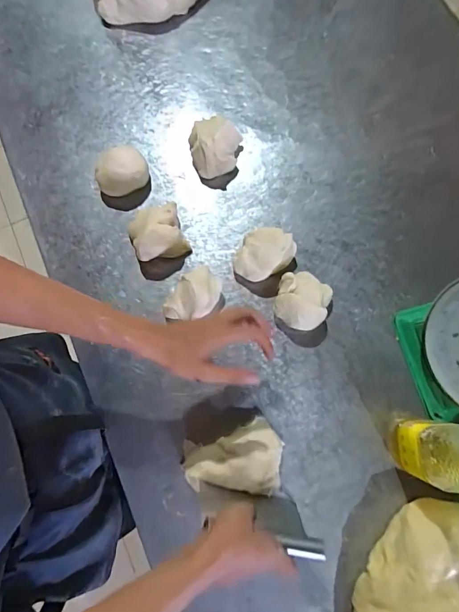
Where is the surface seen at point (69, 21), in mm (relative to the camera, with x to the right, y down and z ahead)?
(-318, -566, 712)

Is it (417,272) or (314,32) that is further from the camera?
(314,32)

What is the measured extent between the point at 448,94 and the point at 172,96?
19.64 inches

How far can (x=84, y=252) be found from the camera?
1.994ft

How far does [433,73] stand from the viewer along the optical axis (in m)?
0.667

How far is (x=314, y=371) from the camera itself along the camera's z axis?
0.554 m

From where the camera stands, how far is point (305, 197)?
61.8cm

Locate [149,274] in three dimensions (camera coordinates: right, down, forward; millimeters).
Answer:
(-140, -54, 619)

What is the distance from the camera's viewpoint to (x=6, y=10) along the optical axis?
69.2 cm

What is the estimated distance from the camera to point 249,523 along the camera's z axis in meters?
0.377

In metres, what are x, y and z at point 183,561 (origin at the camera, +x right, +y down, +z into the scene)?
(-0.045, 0.248, 0.342)

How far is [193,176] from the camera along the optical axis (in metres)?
0.622

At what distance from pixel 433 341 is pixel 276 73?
0.548 meters

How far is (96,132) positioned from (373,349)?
1.978 feet

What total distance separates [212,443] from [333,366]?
218 millimetres

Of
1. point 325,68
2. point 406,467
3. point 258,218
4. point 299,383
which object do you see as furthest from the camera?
point 325,68

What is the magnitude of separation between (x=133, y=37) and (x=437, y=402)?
0.837m

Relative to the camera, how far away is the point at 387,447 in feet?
1.734

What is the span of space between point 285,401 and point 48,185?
0.555m

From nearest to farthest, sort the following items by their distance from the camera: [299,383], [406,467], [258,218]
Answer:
[406,467] → [299,383] → [258,218]

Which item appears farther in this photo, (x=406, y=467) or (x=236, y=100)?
(x=236, y=100)

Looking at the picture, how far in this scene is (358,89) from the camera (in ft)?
2.181

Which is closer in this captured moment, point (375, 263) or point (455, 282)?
point (455, 282)
